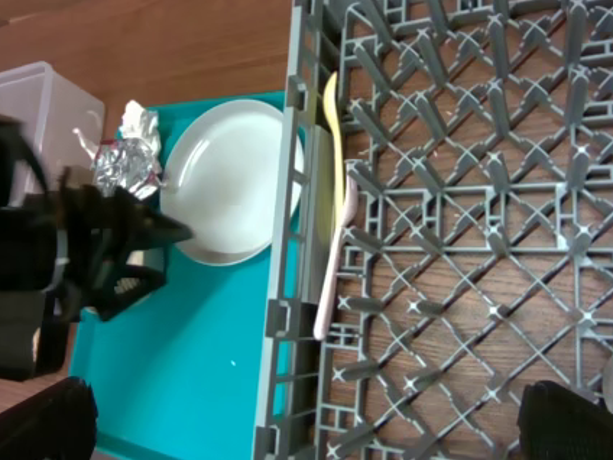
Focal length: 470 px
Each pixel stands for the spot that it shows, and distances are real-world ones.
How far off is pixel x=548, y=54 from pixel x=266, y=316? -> 322 millimeters
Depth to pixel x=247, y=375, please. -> 472 millimeters
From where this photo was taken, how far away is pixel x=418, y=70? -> 450 millimeters
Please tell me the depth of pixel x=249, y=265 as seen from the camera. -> 497 millimeters
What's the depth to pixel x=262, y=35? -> 561 millimeters
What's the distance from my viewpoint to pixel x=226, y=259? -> 498 millimeters
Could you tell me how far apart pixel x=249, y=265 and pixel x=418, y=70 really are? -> 259 millimeters
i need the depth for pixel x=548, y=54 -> 396 millimeters
